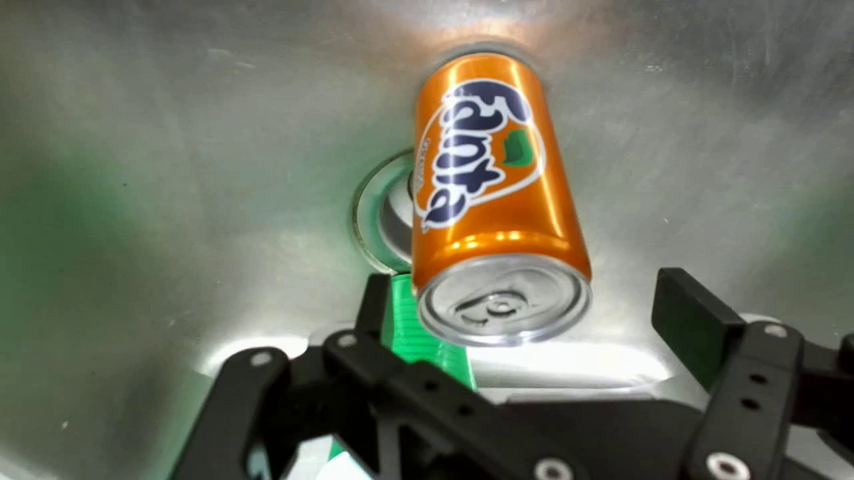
Input: Need to know how long the Fanta can at (494,173) is before moving on.
Output: around 0.114 meters
Input: the Fanta can at (494,173), width
Output: Somewhere near 0.052 meters.
Input: What's the range from the camera to the drain at (383,214)?
Output: The depth is 0.281 meters.
Input: What's the z-distance of the Fanta can at (494,173) from the camera?
Output: Depth: 0.151 meters.
